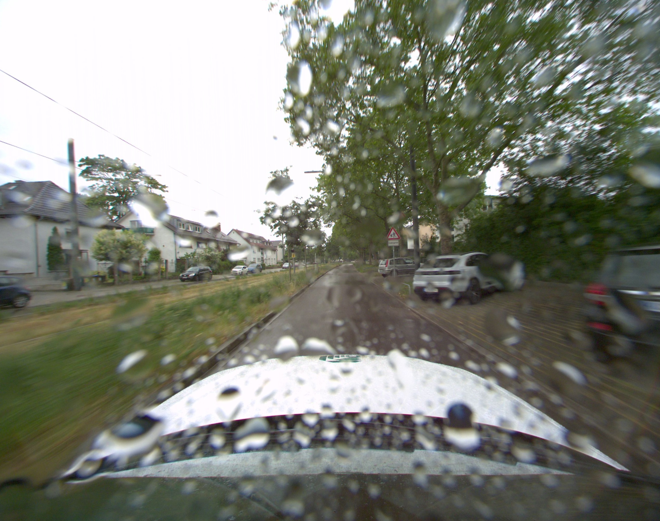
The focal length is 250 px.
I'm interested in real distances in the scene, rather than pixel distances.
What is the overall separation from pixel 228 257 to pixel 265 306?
131ft

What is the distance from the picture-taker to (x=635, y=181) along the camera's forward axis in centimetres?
872

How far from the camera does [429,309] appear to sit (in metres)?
8.03

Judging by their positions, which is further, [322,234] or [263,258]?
[263,258]

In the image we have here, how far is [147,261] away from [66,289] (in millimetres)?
19917

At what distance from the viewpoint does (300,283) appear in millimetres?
14634

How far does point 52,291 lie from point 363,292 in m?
22.9

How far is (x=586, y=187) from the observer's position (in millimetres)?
11419

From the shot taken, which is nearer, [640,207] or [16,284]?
[640,207]

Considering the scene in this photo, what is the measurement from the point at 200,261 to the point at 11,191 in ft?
59.7

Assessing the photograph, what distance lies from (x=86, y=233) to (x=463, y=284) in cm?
3710

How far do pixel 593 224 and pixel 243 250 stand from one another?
6688cm

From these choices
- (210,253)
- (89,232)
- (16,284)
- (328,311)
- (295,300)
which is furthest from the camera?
(210,253)

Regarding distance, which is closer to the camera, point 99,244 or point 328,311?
point 328,311

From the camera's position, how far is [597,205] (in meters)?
8.47

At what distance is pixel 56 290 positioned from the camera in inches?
762

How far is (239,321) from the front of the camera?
584 centimetres

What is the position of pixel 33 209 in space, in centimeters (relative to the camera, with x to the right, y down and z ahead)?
(-2712, -463, 2372)

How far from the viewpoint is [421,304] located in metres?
8.36

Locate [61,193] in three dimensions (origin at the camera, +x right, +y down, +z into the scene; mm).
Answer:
(-28738, -7042, 27644)

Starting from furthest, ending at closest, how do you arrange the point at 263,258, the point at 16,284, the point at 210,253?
1. the point at 263,258
2. the point at 210,253
3. the point at 16,284

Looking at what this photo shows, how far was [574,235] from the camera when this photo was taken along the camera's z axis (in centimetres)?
985

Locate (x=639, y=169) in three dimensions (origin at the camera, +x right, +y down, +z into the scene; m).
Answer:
(10.87, -3.16, 8.56)
